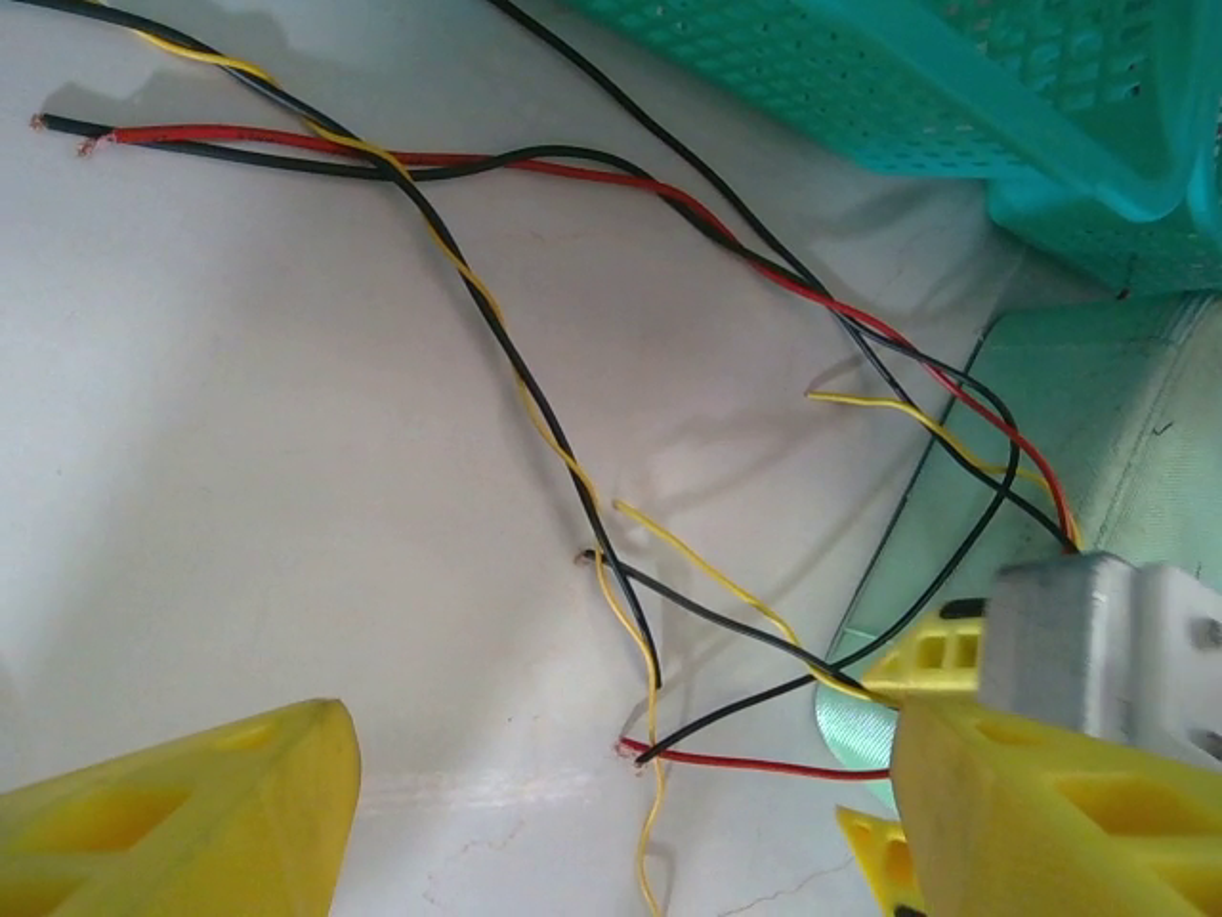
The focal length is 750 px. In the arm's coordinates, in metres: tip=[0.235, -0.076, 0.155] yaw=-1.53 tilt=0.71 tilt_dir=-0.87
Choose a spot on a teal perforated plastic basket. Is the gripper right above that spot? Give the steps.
Teal perforated plastic basket: pixel (1089, 94)
Going straight down, the gripper lands at: (341, 570)
Gap right in the picture ≈ 0.247 m
Gap up in the picture ≈ 0.158 m
Picture right, in the arm's axes = (cos(yaw), sin(yaw)) = (cos(-1.53), sin(-1.53)) = (0.041, -0.999)
Picture up, in the arm's axes = (-sin(yaw), cos(yaw)) = (0.999, 0.041)
Move = gap right × picture right + gap up × picture up = 0.247 × (0.041, -0.999) + 0.158 × (0.999, 0.041) = (0.168, -0.240) m
Goal = tip + move = (0.235, -0.076) + (0.168, -0.240) = (0.403, -0.316) m
Length of the move = √(0.168² + (-0.240)²) = 0.293 m
Lined up (within 0.02 m)? 0.293 ≥ 0.02, so no
